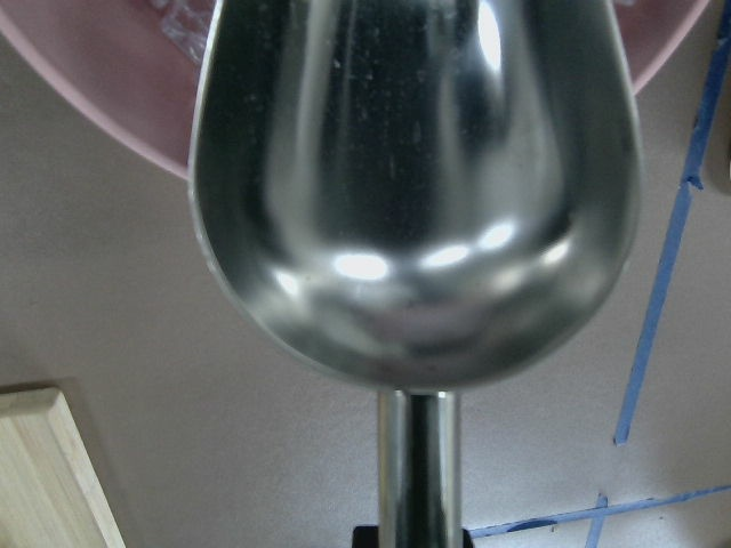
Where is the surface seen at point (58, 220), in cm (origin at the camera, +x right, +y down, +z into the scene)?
(-13.8, -2.3, 23.6)

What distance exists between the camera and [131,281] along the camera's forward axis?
255mm

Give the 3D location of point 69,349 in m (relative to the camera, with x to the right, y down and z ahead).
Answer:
(-0.151, 0.039, 0.267)

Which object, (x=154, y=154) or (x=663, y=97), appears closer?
(x=154, y=154)

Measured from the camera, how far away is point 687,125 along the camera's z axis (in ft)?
0.867

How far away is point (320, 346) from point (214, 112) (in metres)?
0.053

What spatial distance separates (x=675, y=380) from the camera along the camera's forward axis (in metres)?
0.351

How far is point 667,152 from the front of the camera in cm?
27.0

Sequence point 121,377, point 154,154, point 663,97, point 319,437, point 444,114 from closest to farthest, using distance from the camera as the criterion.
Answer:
point 444,114
point 154,154
point 663,97
point 121,377
point 319,437

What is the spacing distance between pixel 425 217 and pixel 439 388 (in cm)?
3.5

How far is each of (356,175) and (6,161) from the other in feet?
0.630

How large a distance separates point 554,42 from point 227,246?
0.077 meters

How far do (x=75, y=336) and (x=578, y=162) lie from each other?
0.251m

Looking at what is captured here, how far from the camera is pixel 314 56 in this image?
0.100 m

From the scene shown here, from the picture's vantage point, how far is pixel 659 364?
34.2cm

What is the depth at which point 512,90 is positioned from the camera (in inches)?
4.02

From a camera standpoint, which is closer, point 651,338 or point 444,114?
point 444,114

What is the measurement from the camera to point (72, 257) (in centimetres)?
24.5

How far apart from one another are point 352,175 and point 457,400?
52 mm

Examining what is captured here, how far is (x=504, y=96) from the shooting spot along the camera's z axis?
4.02 inches

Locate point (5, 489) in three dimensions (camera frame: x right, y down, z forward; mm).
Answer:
(-194, 116, 281)

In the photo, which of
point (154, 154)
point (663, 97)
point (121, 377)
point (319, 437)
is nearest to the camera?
point (154, 154)

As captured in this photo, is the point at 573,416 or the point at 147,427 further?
the point at 573,416
